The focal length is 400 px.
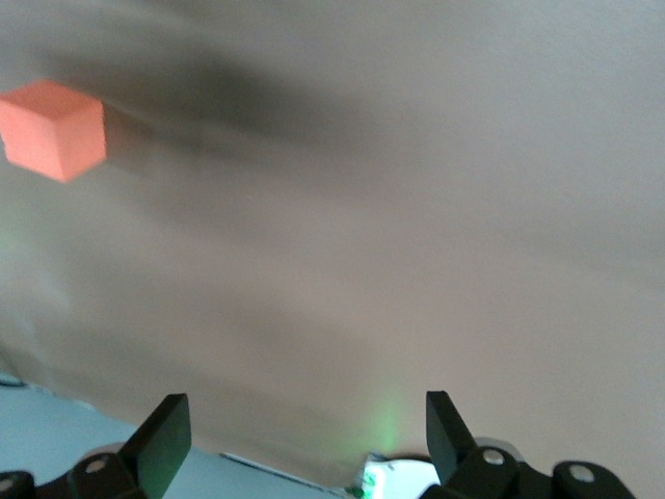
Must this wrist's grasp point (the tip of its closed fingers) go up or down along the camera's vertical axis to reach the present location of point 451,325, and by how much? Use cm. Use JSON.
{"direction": "down", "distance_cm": 2.4}

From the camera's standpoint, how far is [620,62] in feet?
0.894

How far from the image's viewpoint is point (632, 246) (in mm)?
347

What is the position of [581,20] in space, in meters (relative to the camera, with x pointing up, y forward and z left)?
(0.153, 0.264, -0.163)

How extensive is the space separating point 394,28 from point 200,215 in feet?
0.906

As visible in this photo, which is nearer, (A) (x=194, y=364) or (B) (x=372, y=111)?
(B) (x=372, y=111)

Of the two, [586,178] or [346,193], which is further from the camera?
[346,193]

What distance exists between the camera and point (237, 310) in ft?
1.731

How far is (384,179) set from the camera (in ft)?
1.203

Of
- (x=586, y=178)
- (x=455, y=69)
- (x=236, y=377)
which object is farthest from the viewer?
(x=236, y=377)

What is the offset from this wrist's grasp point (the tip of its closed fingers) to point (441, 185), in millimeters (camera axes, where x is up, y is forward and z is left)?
(118, 193, -105)

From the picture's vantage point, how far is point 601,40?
26.8 cm

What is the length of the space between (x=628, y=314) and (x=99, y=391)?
0.866 meters

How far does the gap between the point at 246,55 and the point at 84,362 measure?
0.649 m

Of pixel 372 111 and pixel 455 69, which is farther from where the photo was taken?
pixel 372 111

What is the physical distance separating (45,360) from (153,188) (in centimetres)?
54.0

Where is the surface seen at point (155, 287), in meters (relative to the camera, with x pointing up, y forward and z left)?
(-0.049, 0.541, 0.243)

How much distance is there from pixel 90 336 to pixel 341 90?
23.22 inches

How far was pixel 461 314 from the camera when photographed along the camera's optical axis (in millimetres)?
438

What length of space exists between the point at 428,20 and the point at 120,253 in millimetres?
448

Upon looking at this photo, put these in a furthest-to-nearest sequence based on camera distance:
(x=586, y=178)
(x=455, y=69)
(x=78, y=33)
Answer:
(x=78, y=33) → (x=586, y=178) → (x=455, y=69)

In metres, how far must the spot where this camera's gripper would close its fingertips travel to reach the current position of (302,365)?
0.413

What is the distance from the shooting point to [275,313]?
20.17 inches

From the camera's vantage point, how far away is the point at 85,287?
579 millimetres

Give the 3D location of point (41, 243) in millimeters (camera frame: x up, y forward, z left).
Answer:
(10, 541, 400)

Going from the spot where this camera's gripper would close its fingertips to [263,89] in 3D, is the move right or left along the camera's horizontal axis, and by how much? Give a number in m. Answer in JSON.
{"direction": "left", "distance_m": 0.051}

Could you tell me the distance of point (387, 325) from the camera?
0.477 metres
